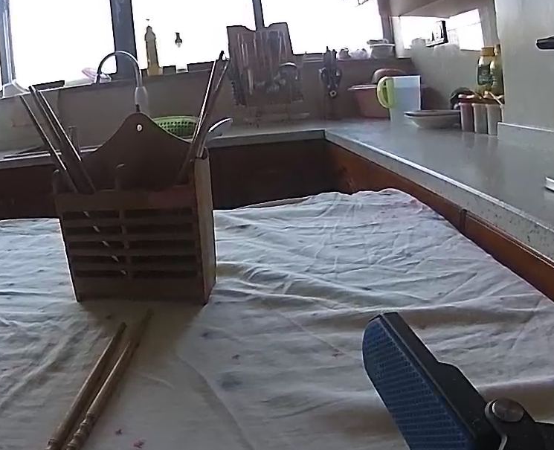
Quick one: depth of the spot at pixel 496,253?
18.9 inches
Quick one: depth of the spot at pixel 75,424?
9.5 inches
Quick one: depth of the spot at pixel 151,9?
73.1 inches
